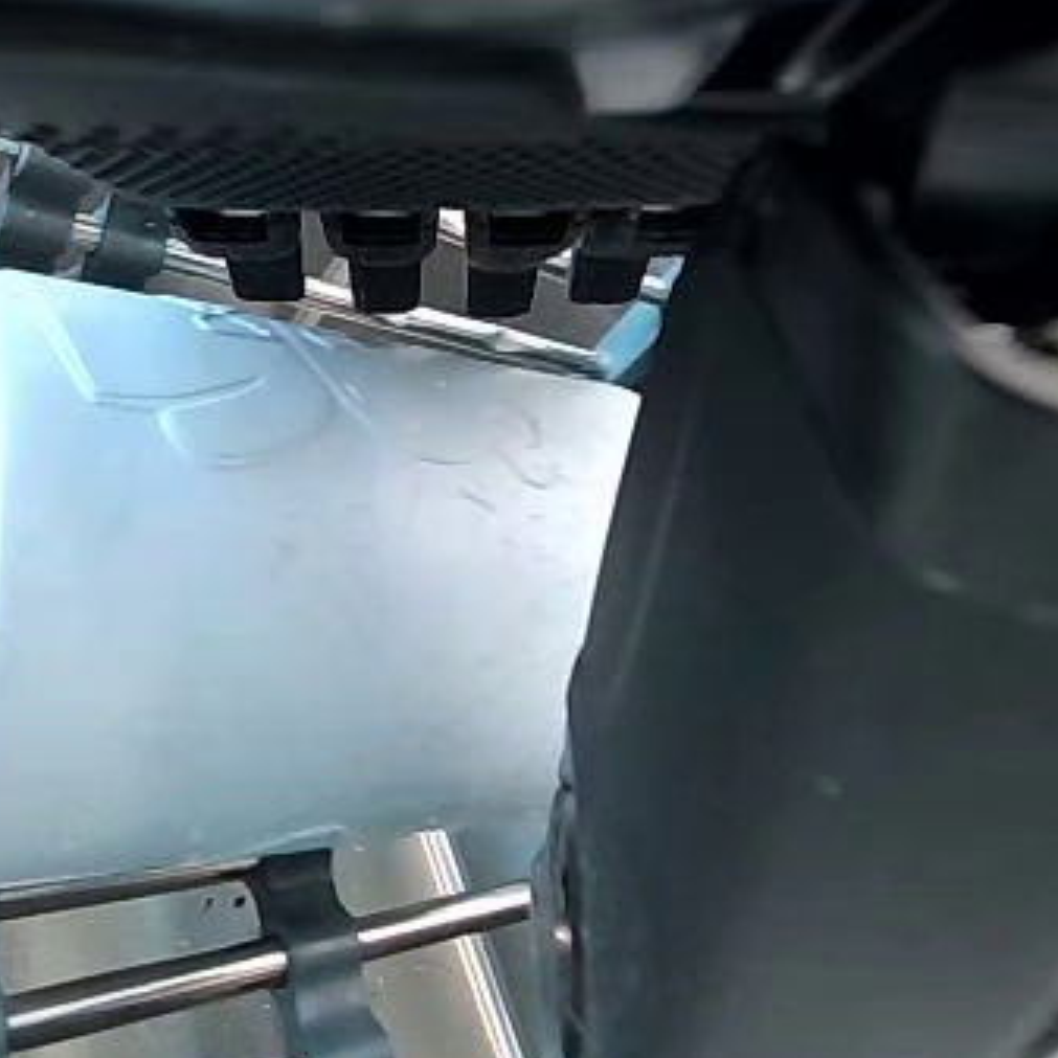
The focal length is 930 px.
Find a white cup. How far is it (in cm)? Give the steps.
Pixel: (227, 585)
Endpoints: (172, 860), (278, 325)
Apparent size = √((278 - 172)² + (860 - 325)²) = 545 px
Physical size ≈ 6.0 cm
Depth = focal length × physical size / apparent size = 930 × 6.0 / 545 = 10.2 cm
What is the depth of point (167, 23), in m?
0.050
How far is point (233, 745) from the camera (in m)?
0.096
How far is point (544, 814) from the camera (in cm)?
12.0
